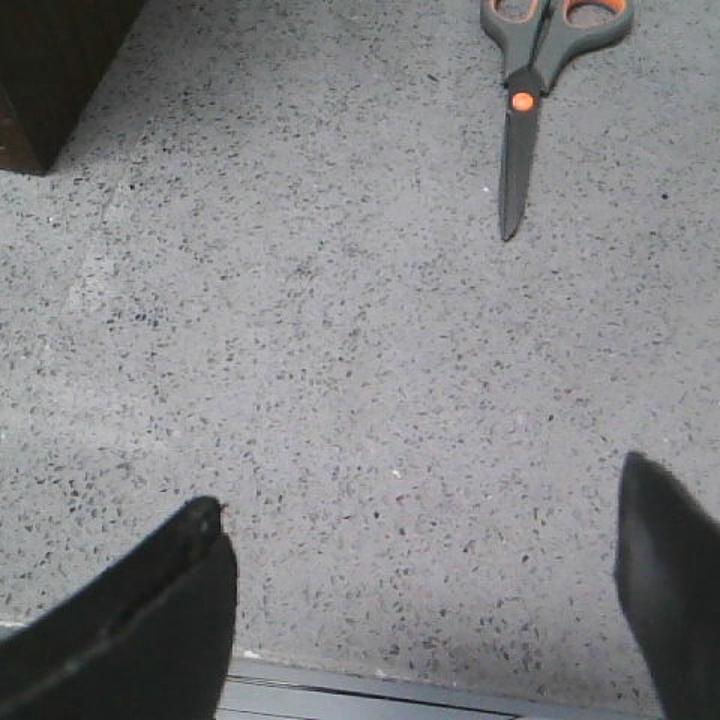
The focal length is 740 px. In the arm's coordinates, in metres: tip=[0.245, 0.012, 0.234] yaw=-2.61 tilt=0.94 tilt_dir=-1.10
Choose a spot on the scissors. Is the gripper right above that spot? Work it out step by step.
Scissors: pixel (537, 44)
Spot straight below the gripper: (400, 683)
Offset right in the image ≈ 0.067 m
Offset up in the image ≈ 0.298 m
Image right, in the arm's axes = (cos(yaw), sin(yaw)) = (cos(-2.61), sin(-2.61)) = (-0.862, -0.507)
Image up, in the arm's axes = (-sin(yaw), cos(yaw)) = (0.507, -0.862)
Move = offset right * image right + offset up * image up = 0.067 * (-0.862, -0.507) + 0.298 * (0.507, -0.862) = (0.093, -0.291) m
Target = tip + move = (0.245, 0.012) + (0.093, -0.291) = (0.338, -0.279) m
Length of the move = sqrt(0.093^2 + (-0.291)^2) = 0.305 m
Lined up (within 0.02 m)? 0.305 >= 0.02, so no
